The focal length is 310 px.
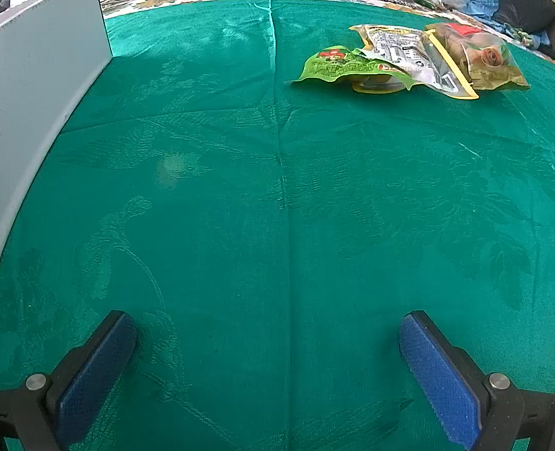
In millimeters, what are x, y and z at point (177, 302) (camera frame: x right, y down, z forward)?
(-40, 31, 118)

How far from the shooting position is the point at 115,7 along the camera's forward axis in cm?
69.9

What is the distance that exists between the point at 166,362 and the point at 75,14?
27.9 cm

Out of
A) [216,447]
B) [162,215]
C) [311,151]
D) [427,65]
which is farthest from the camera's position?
[427,65]

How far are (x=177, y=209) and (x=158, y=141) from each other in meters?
0.06

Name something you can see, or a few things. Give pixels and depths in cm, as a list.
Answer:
- green packet [341, 66]: 19.6 cm
- silver-and-yellow pouch [407, 56]: 21.4 cm

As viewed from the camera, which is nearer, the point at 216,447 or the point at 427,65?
the point at 216,447

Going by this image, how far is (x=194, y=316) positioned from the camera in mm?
115

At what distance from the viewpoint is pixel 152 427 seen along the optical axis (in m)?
0.09

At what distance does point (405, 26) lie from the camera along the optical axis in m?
0.34

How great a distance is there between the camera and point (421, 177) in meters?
0.16

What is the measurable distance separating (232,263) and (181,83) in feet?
0.55

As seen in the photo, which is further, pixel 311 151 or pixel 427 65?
pixel 427 65

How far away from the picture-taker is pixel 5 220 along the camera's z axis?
0.13 m

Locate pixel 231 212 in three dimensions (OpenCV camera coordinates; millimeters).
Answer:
(-22, -6, 145)

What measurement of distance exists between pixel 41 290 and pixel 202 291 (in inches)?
3.25

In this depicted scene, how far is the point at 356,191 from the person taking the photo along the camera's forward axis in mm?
155

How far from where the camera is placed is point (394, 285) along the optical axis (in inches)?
4.90
